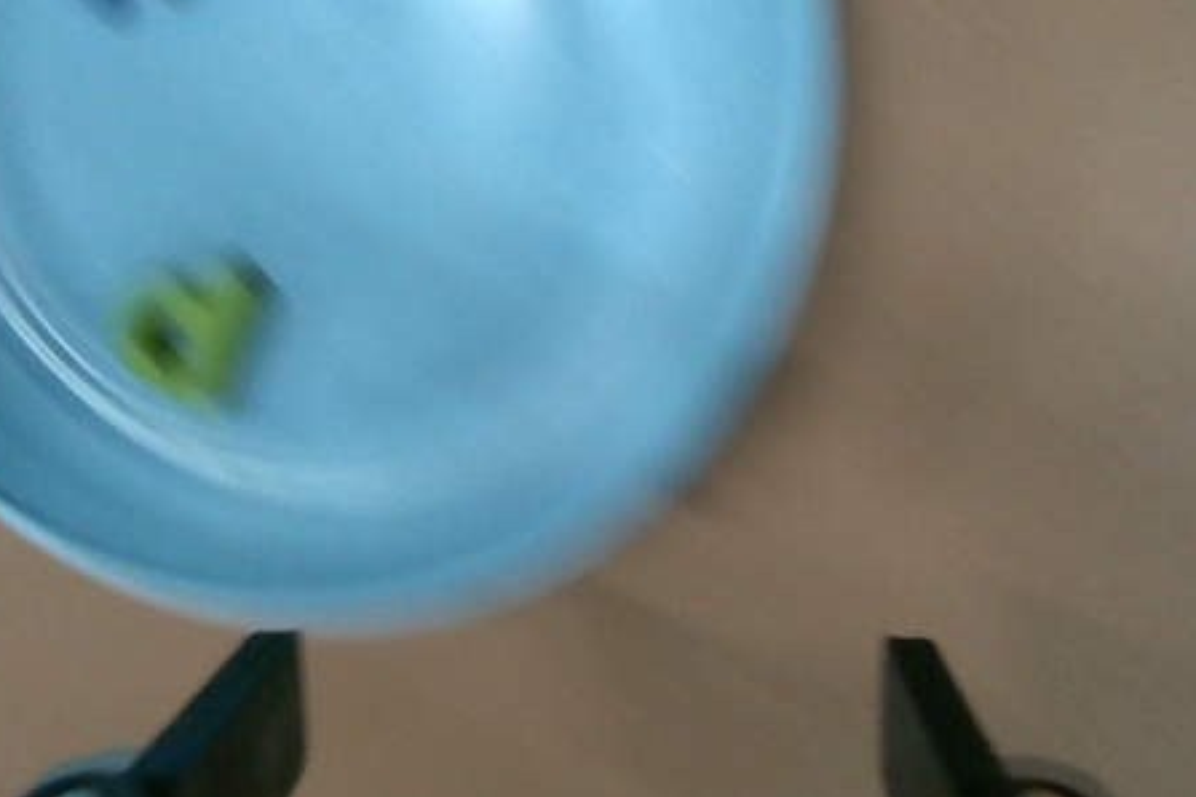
> How far should the jaws open to grab the green letter? Reply in plain English.
About 26 millimeters across.
> Where along the depth axis is the green letter, counting from the camera? Reply in plain English.
Around 198 millimeters.
